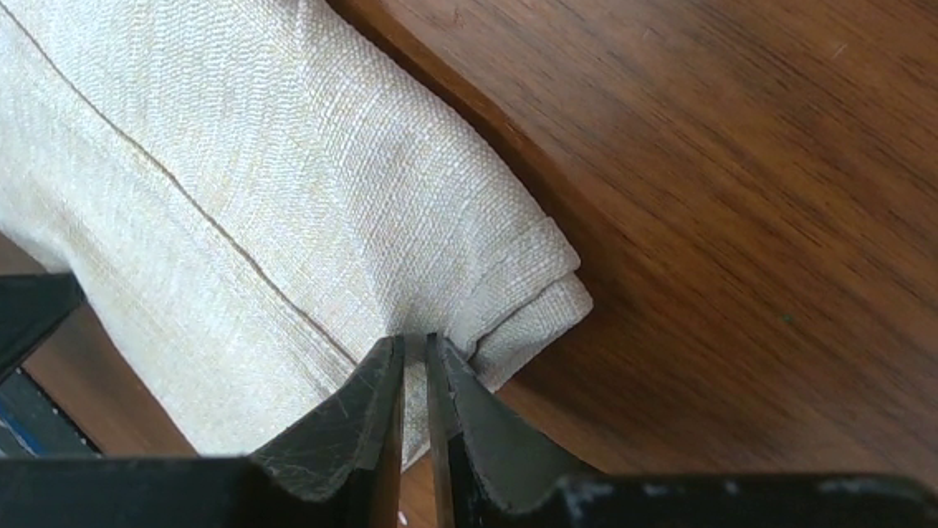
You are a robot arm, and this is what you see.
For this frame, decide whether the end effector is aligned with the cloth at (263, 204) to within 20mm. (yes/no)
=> no
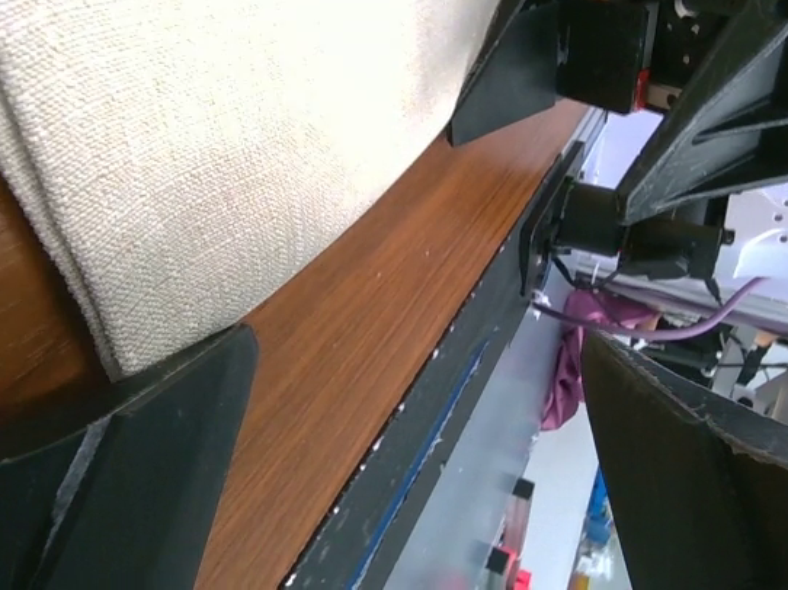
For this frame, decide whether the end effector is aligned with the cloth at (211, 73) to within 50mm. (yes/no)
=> no
